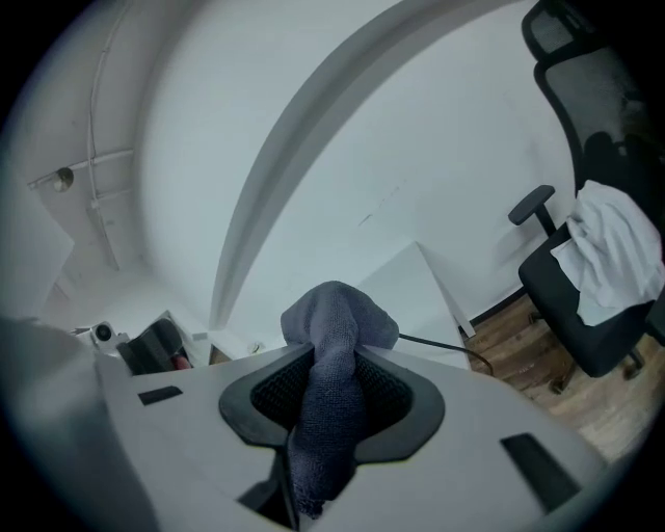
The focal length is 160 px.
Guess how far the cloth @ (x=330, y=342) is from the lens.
About 9.8 cm from the camera.
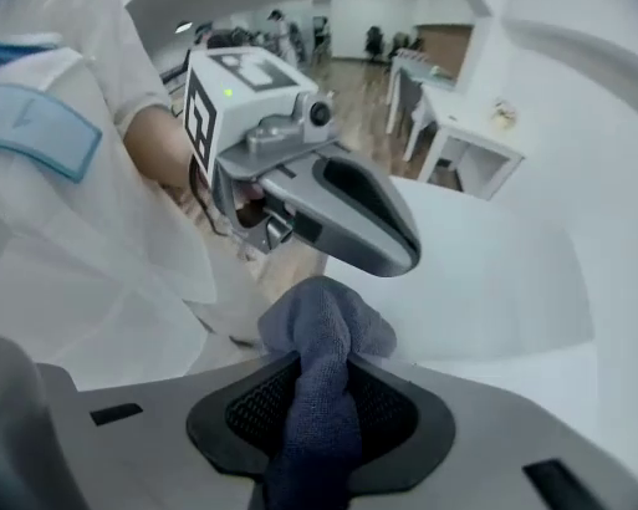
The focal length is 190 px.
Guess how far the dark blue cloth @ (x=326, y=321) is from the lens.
About 10.4 cm from the camera.
